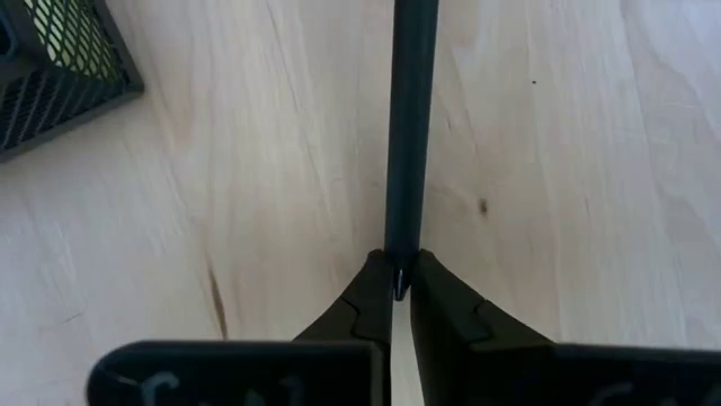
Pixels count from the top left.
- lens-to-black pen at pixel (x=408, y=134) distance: 87 mm
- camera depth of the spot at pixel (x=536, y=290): 97 mm
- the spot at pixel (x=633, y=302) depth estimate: 96 mm
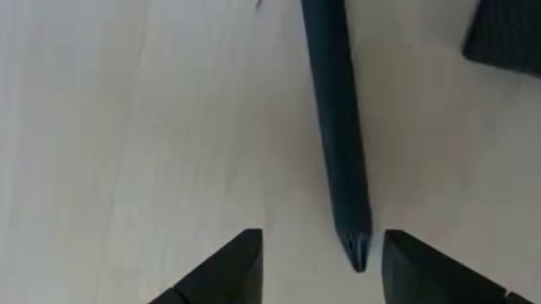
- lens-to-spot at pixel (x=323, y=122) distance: 120 mm
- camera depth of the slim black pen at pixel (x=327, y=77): 116 mm
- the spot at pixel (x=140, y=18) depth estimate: 123 mm
